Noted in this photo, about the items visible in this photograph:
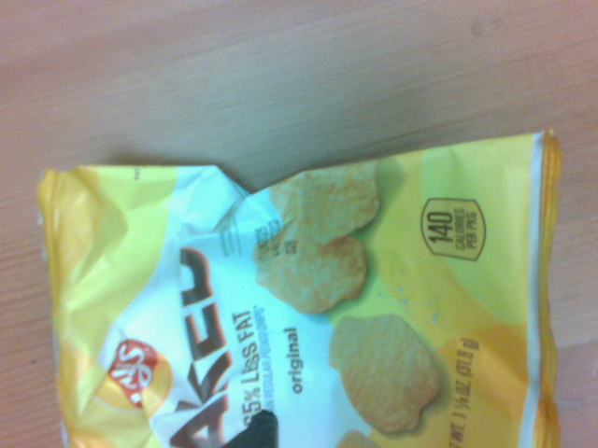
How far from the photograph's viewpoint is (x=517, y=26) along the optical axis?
169 mm

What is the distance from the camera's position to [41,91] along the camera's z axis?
0.584 ft

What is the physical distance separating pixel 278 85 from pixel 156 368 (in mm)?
91

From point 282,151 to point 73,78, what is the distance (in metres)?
0.068

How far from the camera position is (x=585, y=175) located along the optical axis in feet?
0.573

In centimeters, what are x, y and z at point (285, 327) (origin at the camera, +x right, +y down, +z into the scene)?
(-0.4, 3.1, 16.2)

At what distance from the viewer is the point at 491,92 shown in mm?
175

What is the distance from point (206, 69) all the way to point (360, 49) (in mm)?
47

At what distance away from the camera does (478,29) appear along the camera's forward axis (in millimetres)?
170

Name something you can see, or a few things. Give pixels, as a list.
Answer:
- chip bag [375, 309]

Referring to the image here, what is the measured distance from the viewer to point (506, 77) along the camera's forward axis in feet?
0.570

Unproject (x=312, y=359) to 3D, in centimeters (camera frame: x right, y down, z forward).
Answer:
(0.3, 4.0, 16.1)

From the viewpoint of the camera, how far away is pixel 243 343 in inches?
6.37

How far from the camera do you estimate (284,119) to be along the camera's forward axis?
0.178 meters
